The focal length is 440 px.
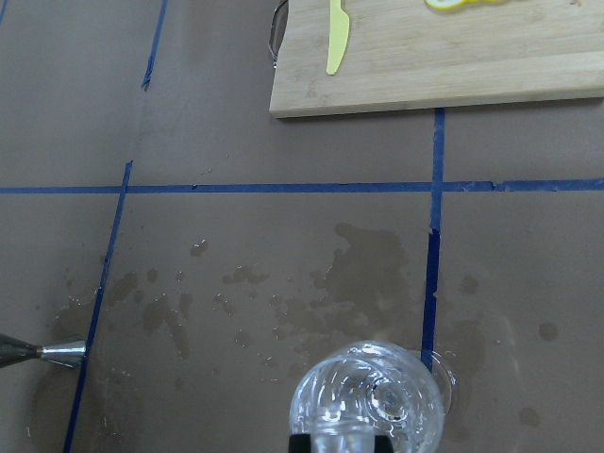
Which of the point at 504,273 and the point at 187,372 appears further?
the point at 187,372

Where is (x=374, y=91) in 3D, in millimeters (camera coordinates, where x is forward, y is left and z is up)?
(454, -74, 140)

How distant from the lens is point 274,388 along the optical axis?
1.422ft

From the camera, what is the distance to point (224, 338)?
1.536 ft

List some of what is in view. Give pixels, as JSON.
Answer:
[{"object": "small clear ice cube", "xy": [340, 438]}]

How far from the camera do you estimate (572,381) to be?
34.2 centimetres

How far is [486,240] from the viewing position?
0.392m

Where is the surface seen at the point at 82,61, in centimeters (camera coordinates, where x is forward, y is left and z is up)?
(68.1, 34.5, 25.6)

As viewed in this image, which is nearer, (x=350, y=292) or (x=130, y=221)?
(x=350, y=292)

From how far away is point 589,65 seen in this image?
379mm

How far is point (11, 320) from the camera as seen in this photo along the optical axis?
600 millimetres

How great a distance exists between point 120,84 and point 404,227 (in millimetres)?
469

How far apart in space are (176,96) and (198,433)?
0.415 m

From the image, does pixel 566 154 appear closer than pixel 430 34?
Yes

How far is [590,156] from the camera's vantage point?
0.376 metres

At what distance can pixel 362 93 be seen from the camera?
1.504ft

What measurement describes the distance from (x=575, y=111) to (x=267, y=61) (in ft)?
1.113

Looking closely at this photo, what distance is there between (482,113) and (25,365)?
0.629 meters
